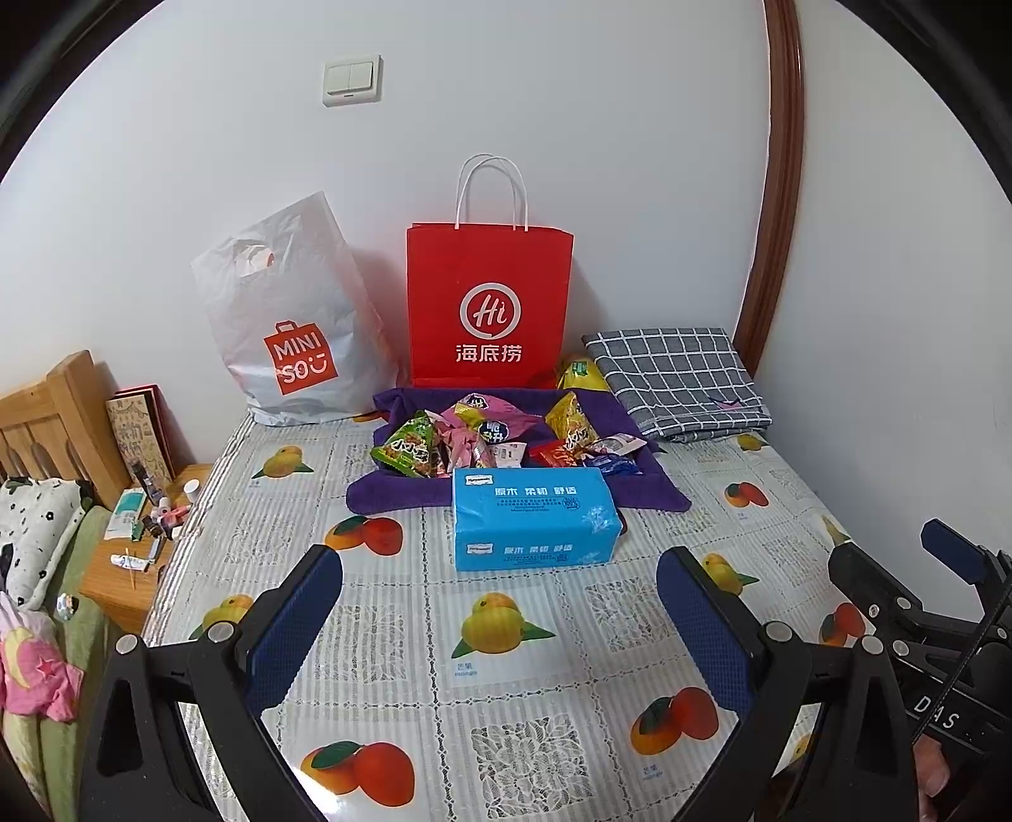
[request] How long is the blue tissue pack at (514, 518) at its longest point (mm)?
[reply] 152 millimeters
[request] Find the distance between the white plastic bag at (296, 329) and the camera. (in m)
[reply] 0.448 meters
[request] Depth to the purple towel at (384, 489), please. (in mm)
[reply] 398 millimeters
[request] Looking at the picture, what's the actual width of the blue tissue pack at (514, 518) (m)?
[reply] 0.098 meters
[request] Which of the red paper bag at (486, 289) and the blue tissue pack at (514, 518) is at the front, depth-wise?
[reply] The blue tissue pack
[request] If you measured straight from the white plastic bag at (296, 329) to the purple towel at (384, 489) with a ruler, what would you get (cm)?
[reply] 25.0 centimeters
